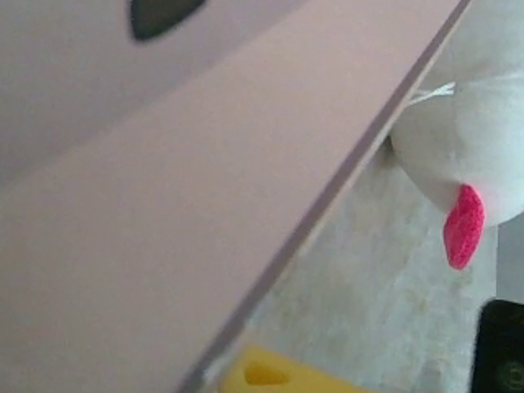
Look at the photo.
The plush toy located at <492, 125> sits 8 inches from the gripper's fingertips.
